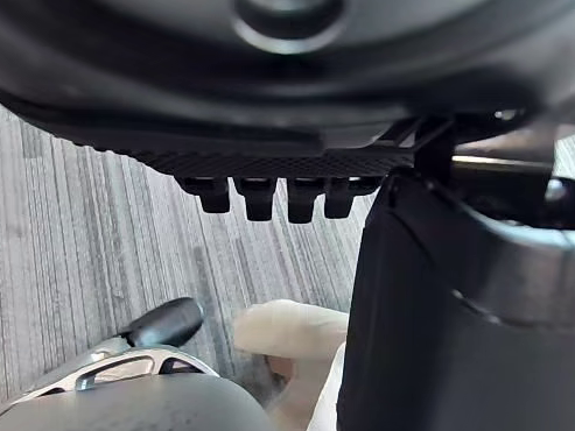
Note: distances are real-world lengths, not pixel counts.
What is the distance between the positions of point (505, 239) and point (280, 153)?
0.121 feet

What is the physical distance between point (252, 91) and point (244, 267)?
546mm

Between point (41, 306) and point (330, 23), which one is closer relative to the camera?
point (330, 23)

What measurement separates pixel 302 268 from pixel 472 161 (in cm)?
55.7

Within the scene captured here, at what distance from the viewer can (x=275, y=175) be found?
0.084m

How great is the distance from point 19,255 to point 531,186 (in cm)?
64.2

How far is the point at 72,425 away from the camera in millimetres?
152

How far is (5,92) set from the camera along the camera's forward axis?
52mm

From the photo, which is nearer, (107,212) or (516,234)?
(516,234)

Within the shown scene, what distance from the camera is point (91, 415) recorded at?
0.533 ft

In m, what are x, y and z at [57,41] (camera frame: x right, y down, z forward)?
(-0.030, -0.022, 0.046)

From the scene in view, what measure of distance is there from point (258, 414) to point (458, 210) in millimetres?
99

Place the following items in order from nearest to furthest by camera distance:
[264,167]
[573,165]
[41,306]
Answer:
[264,167] → [41,306] → [573,165]

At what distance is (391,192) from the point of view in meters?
0.063

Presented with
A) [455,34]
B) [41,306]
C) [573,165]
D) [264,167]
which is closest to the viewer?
[455,34]

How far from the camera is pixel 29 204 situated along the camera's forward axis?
0.538m

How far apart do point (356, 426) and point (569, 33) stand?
0.223 feet

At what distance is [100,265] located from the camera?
1.755ft

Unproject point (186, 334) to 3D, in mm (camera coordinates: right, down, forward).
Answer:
(-156, 184, 523)

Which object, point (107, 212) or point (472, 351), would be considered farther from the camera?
point (107, 212)

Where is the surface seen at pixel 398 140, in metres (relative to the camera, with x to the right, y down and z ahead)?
(0.019, -0.013, 0.060)

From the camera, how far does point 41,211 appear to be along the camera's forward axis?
1.767 ft

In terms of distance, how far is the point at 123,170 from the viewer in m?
0.582
